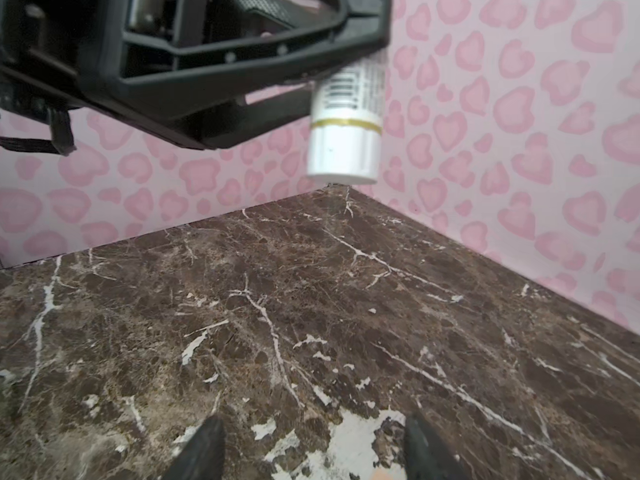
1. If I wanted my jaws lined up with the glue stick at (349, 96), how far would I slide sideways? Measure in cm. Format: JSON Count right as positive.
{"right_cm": 1.3}
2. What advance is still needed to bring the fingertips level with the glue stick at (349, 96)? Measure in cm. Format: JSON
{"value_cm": 4.5}
